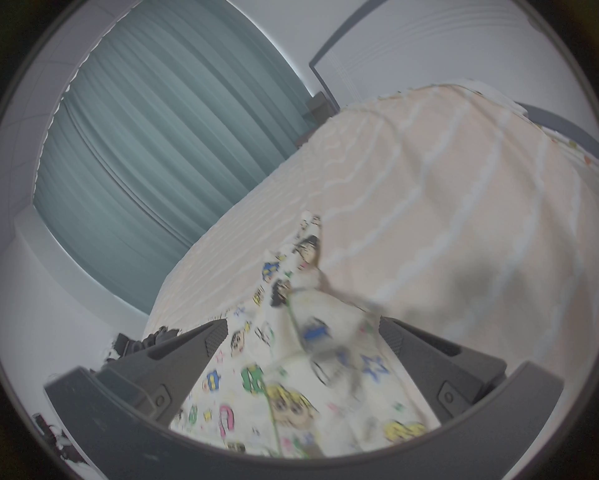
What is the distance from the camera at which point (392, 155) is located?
0.238m

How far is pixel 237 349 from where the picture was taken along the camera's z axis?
221 millimetres

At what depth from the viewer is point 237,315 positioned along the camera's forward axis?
27.7 centimetres

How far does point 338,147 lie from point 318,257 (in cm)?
32.6

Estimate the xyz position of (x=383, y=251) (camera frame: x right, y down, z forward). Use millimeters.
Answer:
(106, 14, 189)

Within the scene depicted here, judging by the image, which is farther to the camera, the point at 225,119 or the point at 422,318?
the point at 225,119

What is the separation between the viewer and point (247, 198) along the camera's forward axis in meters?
0.937

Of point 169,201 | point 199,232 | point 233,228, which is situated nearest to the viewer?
point 233,228

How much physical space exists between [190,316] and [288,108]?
1.539 metres

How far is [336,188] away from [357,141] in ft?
0.494

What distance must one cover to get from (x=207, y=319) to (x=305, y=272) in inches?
12.06

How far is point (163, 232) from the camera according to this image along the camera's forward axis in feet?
4.249

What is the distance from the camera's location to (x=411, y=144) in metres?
0.194

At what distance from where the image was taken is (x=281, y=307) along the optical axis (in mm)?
172

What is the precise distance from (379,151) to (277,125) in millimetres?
1244

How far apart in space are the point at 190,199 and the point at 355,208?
1.474m

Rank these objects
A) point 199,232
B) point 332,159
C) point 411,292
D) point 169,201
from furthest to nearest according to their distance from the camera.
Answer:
point 199,232 > point 169,201 > point 332,159 > point 411,292

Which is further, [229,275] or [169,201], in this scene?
[169,201]

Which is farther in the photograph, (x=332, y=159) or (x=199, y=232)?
(x=199, y=232)

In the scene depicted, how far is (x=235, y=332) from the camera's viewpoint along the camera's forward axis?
24.9cm

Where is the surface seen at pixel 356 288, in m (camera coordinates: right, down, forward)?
(0.068, 0.057, 0.182)

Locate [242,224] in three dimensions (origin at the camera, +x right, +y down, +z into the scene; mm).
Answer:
(-236, -66, 647)

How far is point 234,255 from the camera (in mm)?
479
